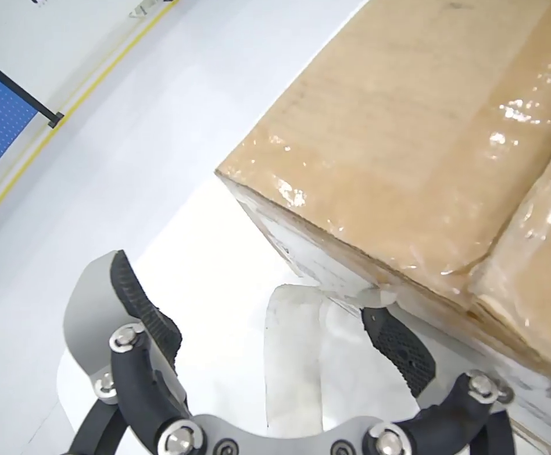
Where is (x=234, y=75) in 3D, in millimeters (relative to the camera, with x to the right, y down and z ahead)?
(-230, -852, 1653)

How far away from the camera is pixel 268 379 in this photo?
23.7cm

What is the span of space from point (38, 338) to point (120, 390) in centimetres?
173.3

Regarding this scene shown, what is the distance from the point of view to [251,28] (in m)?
1.808

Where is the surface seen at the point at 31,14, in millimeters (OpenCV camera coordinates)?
(-1665, -1461, 1904)

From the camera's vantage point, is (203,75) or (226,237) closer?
(226,237)

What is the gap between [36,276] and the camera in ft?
4.897

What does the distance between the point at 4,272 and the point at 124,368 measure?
225.5 cm

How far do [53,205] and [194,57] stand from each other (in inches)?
50.57

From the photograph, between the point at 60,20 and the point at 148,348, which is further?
the point at 60,20

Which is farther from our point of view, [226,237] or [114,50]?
[114,50]

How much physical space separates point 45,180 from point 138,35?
1.397m

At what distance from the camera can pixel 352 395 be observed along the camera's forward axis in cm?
21.4

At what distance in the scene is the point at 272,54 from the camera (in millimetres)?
1621

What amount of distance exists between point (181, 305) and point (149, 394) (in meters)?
0.246

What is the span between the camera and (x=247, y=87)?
156.2 centimetres

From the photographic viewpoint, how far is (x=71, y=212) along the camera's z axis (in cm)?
162.8

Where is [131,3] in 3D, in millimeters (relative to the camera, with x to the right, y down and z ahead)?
(-1169, -1814, 2355)

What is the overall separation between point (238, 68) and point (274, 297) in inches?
67.56

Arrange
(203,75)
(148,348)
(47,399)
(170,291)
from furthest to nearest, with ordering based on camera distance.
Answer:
(203,75)
(47,399)
(170,291)
(148,348)

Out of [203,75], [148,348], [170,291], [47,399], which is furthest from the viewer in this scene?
[203,75]

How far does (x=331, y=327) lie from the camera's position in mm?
242

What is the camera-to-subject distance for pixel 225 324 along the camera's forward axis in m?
0.275
